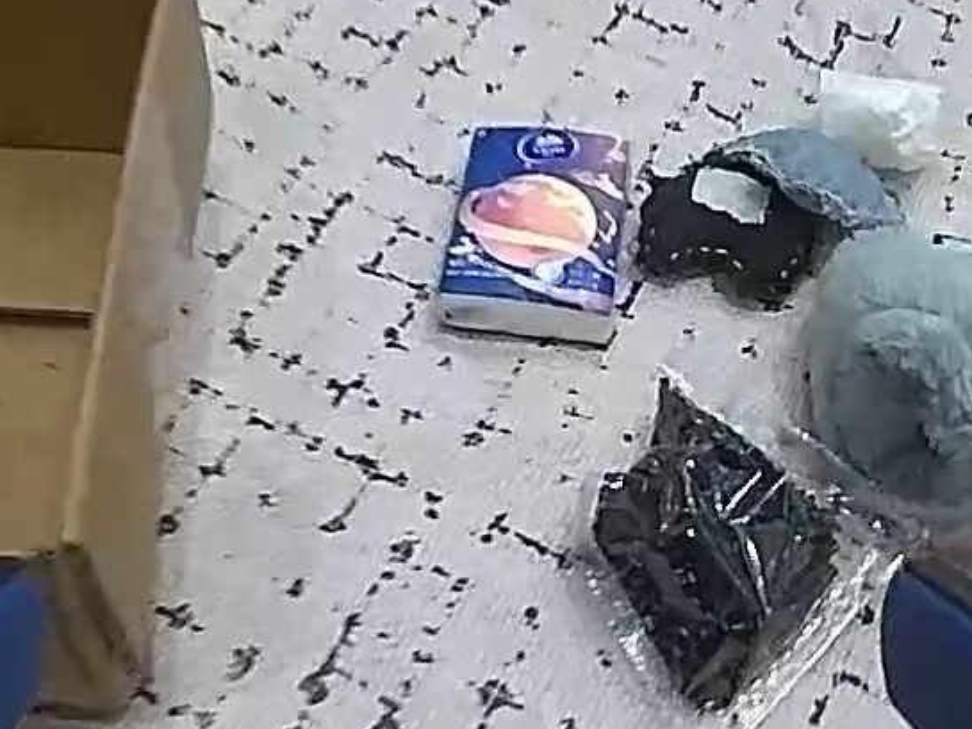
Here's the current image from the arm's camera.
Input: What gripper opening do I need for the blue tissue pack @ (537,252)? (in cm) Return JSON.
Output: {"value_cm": 5.3}
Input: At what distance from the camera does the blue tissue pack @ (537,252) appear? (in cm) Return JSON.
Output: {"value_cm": 39.9}
